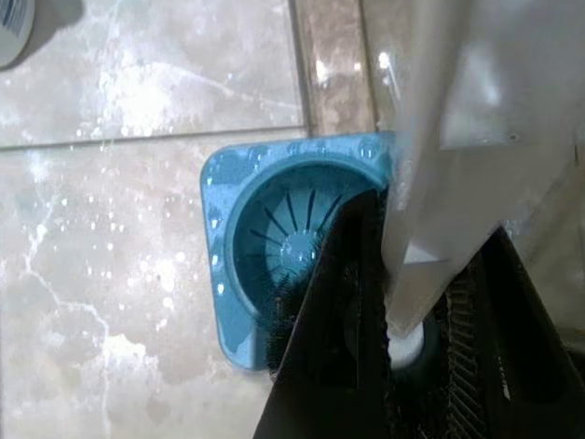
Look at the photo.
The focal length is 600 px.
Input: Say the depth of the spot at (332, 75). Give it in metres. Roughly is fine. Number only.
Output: 0.40
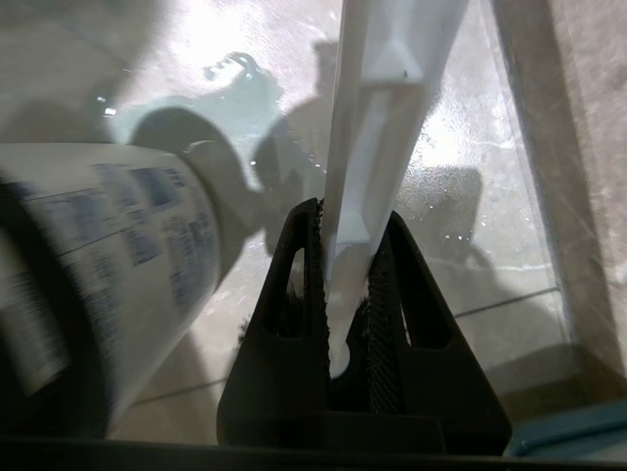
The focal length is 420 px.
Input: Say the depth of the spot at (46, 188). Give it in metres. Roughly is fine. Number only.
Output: 0.10
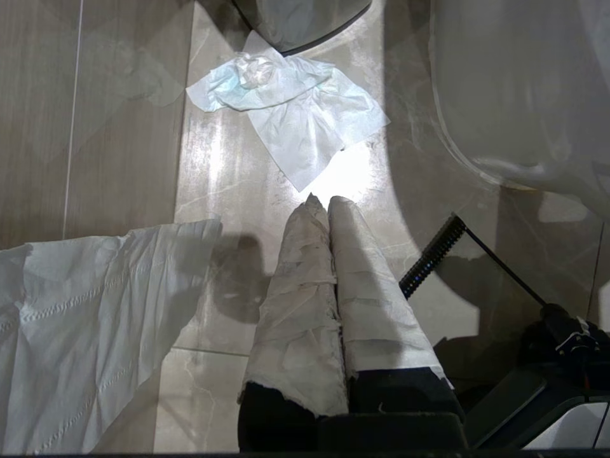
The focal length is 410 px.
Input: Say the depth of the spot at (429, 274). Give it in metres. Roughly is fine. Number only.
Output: 0.61
